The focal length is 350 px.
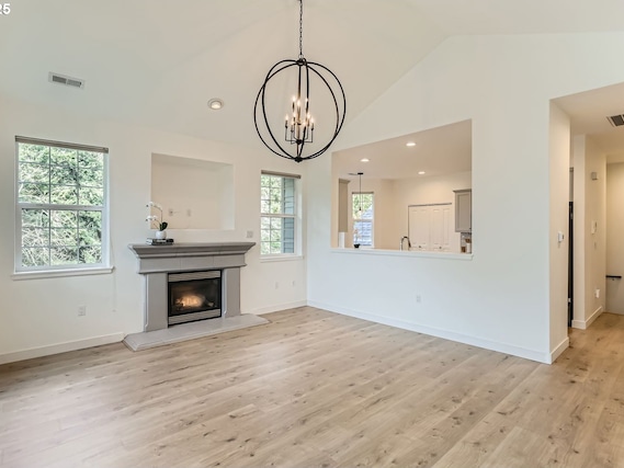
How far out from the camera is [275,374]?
3328 mm

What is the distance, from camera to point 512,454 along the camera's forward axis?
6.98ft

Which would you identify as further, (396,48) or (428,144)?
(428,144)

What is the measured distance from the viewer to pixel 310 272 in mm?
6277

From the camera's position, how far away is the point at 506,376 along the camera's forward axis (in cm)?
328

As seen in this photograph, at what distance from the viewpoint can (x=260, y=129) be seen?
528 centimetres

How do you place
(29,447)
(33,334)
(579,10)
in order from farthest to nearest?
(33,334)
(579,10)
(29,447)

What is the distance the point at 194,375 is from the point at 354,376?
4.88 ft

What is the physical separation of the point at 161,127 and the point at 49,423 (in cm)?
344

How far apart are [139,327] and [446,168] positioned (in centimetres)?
613

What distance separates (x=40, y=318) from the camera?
3799 millimetres

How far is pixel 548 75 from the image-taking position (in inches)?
138

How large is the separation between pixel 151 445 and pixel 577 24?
4.67 m

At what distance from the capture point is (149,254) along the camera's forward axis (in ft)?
14.6

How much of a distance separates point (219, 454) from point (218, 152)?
4.10 meters

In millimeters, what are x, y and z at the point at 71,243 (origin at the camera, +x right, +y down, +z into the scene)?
(-2780, 113, 4100)

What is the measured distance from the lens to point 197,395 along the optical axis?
2899 millimetres

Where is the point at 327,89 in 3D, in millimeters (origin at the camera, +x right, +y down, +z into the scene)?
(203, -1932, 4734)

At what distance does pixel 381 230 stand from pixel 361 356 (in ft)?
18.1

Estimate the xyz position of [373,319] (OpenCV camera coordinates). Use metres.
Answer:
(0.91, 1.26, 5.24)

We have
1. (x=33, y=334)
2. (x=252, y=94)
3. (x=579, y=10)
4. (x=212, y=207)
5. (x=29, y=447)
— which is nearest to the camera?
(x=29, y=447)

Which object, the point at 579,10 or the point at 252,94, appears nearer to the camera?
the point at 579,10

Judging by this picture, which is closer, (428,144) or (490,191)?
(490,191)
